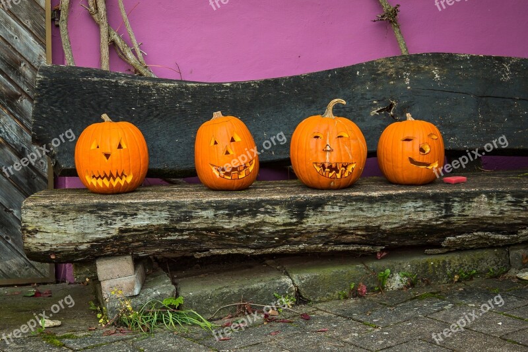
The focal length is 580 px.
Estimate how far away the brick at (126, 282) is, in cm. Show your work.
Edge pixels: (102, 295), (145, 275)
Physical size ~ 25.9 cm
Size in the image = sqrt((145 - 102)**2 + (295 - 275)**2) = 47 px
Distance = focal length * physical size / size in the image = 580 * 25.9 / 47 = 319.6 cm
